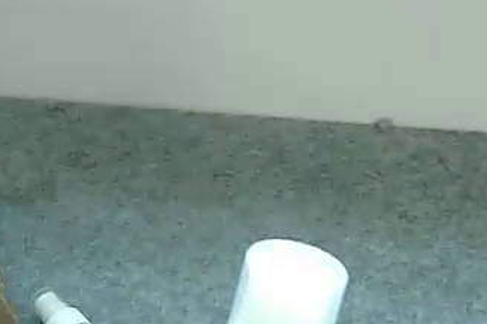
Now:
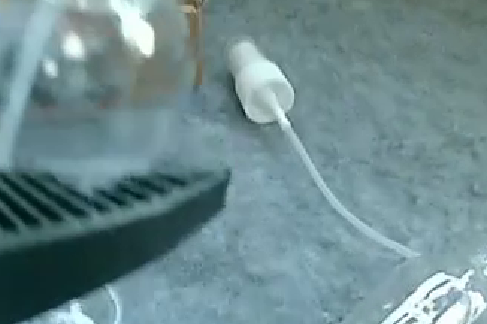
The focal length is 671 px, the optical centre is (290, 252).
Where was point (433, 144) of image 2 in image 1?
[205, 323]
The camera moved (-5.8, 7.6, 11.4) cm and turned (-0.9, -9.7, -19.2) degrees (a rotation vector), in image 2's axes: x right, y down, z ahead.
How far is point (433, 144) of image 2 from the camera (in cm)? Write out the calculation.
Same point in image 1: (205, 323)
Lens distortion: small
With the camera's turn undone = (205, 323) rotated by (0.9, 9.7, 19.2) degrees = (300, 299)
Parallax in y = 299 - 144 = 155 px
Pixels from centre = 299 - 252 = 47 px
Depth = (focal length × move down - pixels from centre × move ahead) / parallax = (671 × 7.6 - 47 × 11.4) / 155 = (5099.6 - 535.8) / 155 = 4563.8 / 155 = 29.4 cm
